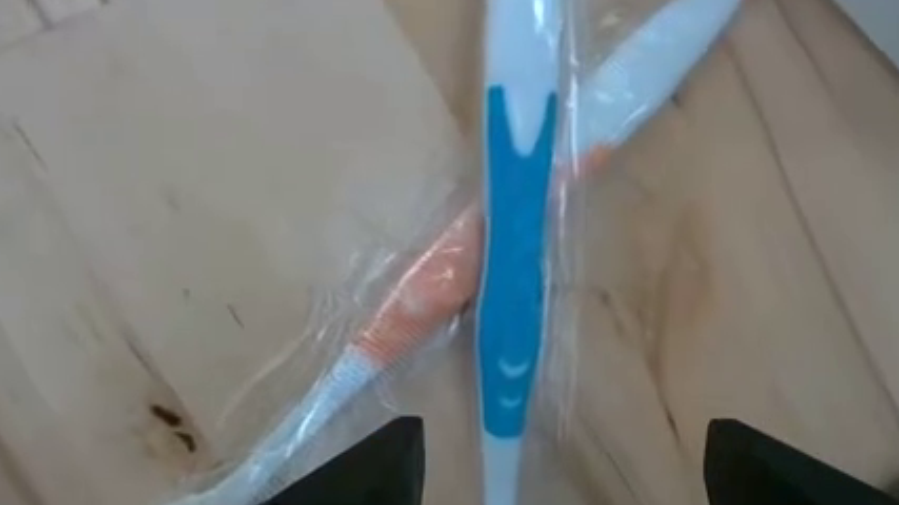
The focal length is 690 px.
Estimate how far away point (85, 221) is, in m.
0.117
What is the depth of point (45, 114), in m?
0.117
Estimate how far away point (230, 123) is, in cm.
12.4
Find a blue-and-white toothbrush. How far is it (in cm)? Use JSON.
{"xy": [523, 32], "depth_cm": 12.1}
